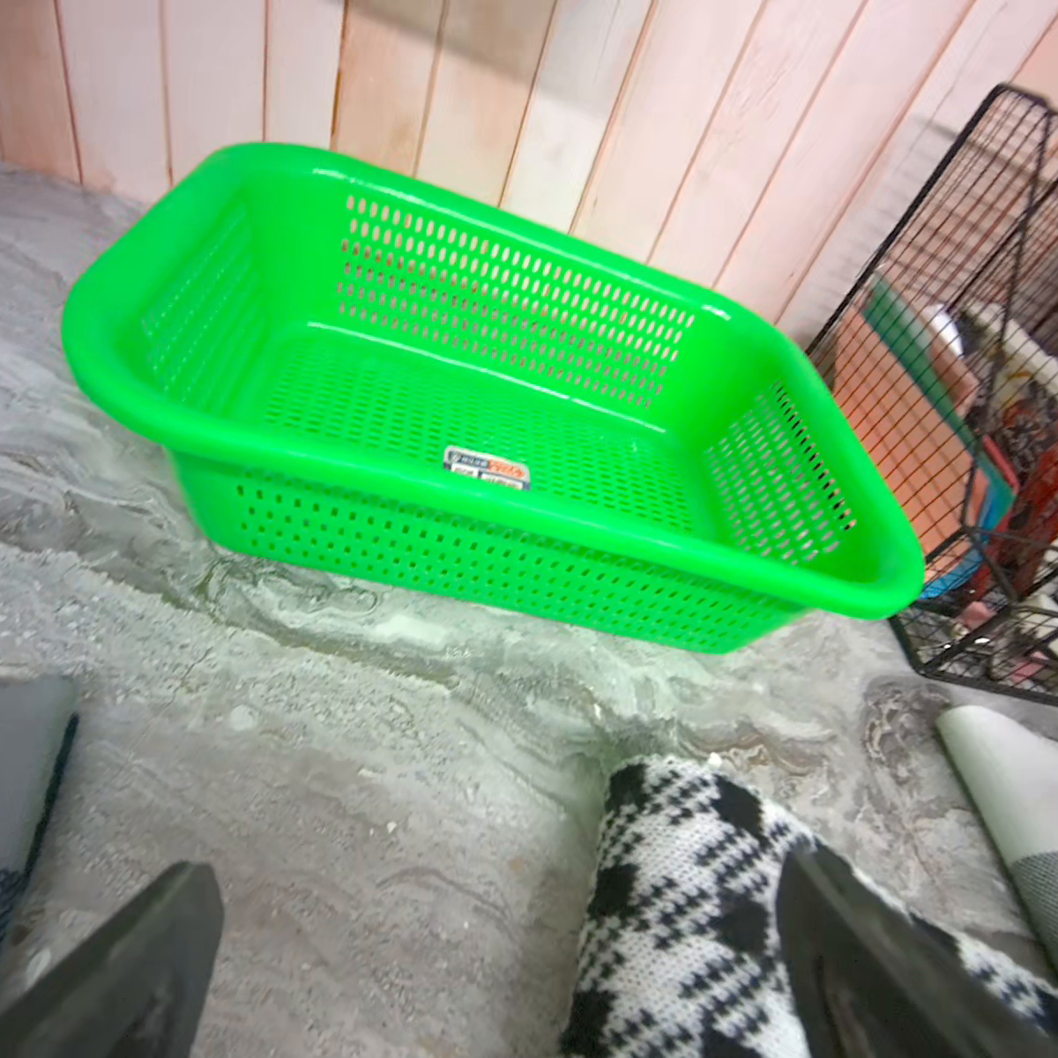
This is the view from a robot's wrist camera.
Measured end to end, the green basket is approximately 0.363 m.
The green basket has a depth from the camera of 0.400 m.
